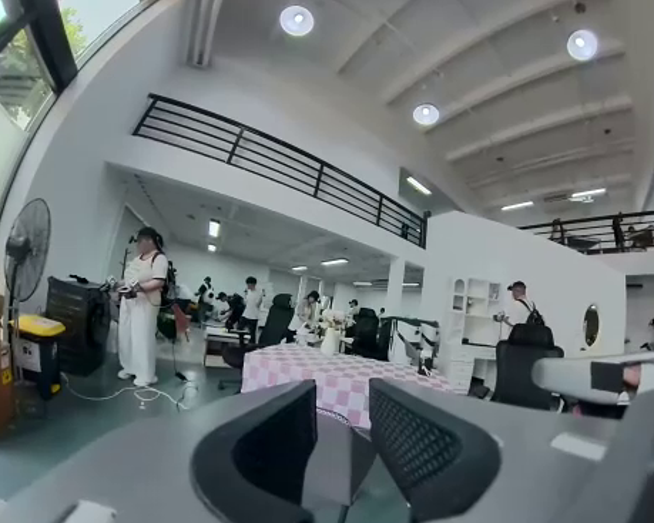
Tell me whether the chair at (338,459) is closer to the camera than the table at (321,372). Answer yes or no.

yes

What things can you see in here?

I can see a checkered tablecloth on a table, a white vase, black chairs, a standing fan, a bin with a yellow lid, white shelves, an oval mirror, ceiling lights, railings and several people.

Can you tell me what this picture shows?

It shows a wide, fisheye view of a bright white workspace with a railed upper level, several people standing around, black chairs and a table with a pink and white checkered cloth, with two dark gripper fingers in front.

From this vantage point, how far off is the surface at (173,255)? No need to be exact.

5.6 m

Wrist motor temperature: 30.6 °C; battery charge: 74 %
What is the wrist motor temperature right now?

The wrist motor temperature is 30.6 °C.

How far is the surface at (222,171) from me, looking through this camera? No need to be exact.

2.9 m

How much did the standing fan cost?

I can't tell what the fan cost from a photo.

